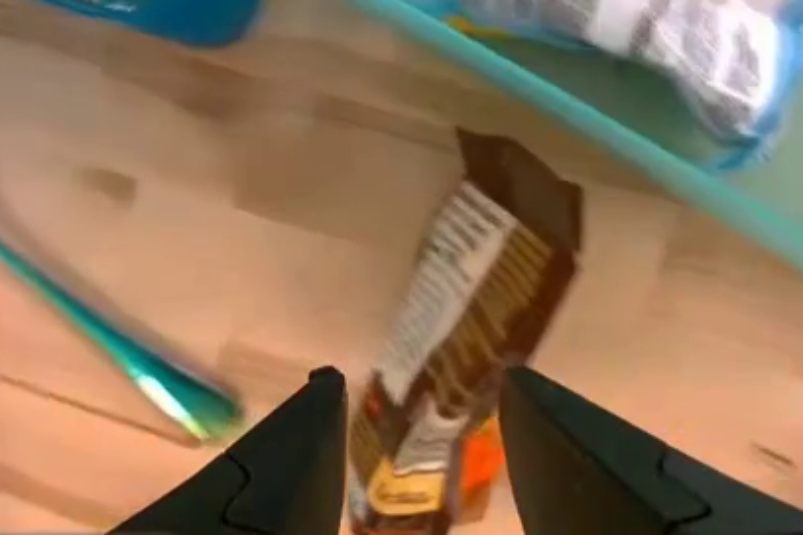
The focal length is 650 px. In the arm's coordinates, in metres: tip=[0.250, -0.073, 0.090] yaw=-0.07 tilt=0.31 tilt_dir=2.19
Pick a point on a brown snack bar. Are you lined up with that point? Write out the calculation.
Brown snack bar: pixel (457, 366)
Going straight down, the gripper lands at: (461, 348)
Offset right in the picture: about -0.001 m
Offset up in the picture: about -0.005 m
Picture right, in the arm's axes = (cos(yaw), sin(yaw)) = (cos(-0.07), sin(-0.07)) = (0.998, -0.070)
Picture up, in the arm's axes = (-sin(yaw), cos(yaw)) = (0.070, 0.998)
Move = offset right * picture right + offset up * picture up = -0.001 * (0.998, -0.070) + (-0.005) * (0.070, 0.998) = (-0.001, -0.005) m
Target = tip + move = (0.250, -0.073) + (-0.001, -0.005) = (0.249, -0.078) m
Length of the move = sqrt((-0.001)^2 + (-0.005)^2) = 0.005 m
Lined up (within 0.02 m)? 0.005 < 0.02, so yes
